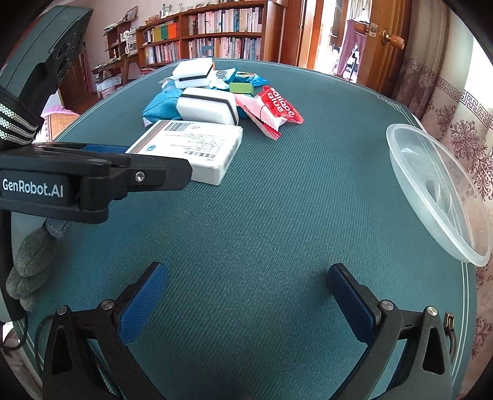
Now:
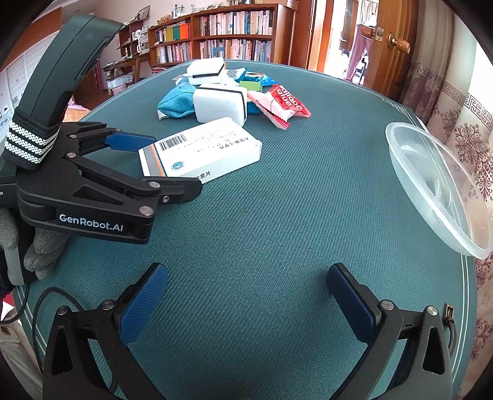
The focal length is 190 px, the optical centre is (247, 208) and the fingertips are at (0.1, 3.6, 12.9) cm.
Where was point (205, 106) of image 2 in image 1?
[192, 113]
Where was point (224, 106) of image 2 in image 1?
[212, 113]
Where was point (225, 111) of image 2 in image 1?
[213, 119]
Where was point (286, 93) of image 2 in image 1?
[278, 97]
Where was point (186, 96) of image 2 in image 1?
[172, 101]
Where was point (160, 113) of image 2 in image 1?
[146, 121]
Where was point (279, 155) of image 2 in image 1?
[272, 165]
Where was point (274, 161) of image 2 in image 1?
[266, 171]
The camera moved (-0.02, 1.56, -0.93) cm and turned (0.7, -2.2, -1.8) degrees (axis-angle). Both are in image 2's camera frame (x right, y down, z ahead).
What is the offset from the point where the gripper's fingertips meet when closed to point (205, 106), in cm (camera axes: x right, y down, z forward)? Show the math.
Match in image 1: (192, 113)
Lens distortion: too large to triangulate
Estimated depth ≈ 19.3 cm
Right of the camera ≈ -4.7 cm
Down from the camera ≈ -11.8 cm
From the fingertips = (right, down, depth) − fingertips = (-4.7, -11.8, 19.3) − (0.1, 3.6, 12.9) = (-4.8, -15.4, 6.4) cm
Between the fingers? no
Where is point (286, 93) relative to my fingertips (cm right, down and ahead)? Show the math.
Match in image 1: (278, 97)
Lens distortion: too large to triangulate
Estimated depth ≈ 21.1 cm
Right of the camera ≈ 5.2 cm
Down from the camera ≈ -15.0 cm
From the fingertips = (right, down, depth) − fingertips = (5.2, -15.0, 21.1) − (0.1, 3.6, 12.9) = (5.1, -18.6, 8.2) cm
Between the fingers? no
